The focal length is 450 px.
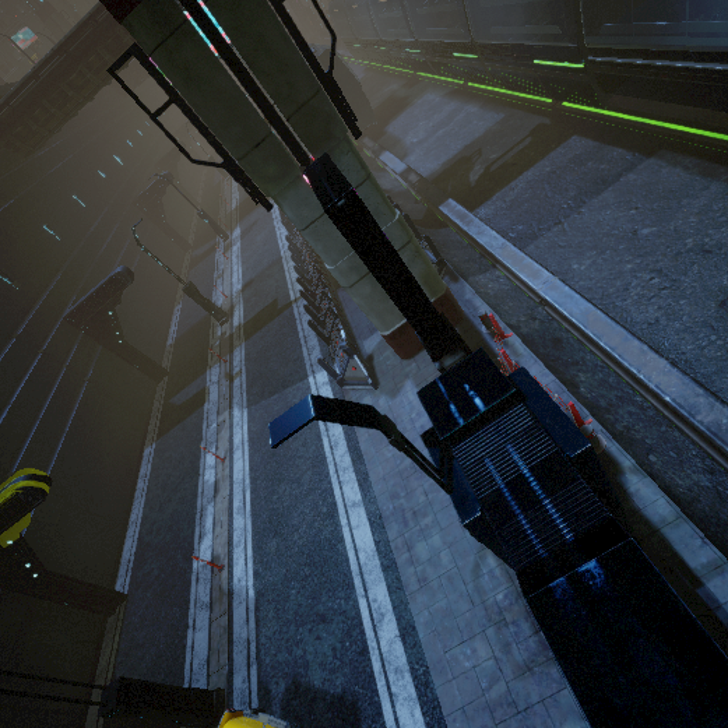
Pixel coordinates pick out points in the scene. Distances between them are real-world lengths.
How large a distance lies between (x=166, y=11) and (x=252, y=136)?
2.08 metres

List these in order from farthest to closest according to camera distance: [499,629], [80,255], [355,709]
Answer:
[80,255] > [355,709] > [499,629]

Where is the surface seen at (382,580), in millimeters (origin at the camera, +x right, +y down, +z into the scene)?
(394, 4539, 9071)

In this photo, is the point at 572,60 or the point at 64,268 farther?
the point at 64,268

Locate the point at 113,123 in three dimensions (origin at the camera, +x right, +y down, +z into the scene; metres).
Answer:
(-22.26, -21.41, 43.36)

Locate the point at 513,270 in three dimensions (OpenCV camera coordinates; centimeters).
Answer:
(454, -279, 1339)

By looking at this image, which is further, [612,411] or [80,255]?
[80,255]

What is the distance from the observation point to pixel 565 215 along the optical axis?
1474 cm

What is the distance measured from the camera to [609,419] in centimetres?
888

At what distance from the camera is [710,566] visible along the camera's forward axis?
19.8ft

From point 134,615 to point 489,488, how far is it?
12866 millimetres

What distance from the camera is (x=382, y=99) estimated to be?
121 feet

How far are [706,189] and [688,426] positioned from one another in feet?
25.2

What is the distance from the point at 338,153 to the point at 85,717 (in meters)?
15.3

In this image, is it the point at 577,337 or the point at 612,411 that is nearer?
the point at 612,411

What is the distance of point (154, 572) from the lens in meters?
13.9

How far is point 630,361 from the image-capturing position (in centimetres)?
924

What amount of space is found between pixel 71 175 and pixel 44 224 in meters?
7.54

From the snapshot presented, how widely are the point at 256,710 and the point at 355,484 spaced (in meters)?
5.00

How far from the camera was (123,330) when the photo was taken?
24.0m

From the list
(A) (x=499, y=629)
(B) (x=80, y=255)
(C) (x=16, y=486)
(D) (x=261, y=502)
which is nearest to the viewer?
(A) (x=499, y=629)

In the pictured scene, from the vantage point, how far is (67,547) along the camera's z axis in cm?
1443

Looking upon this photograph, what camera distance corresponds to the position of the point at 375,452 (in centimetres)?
1153
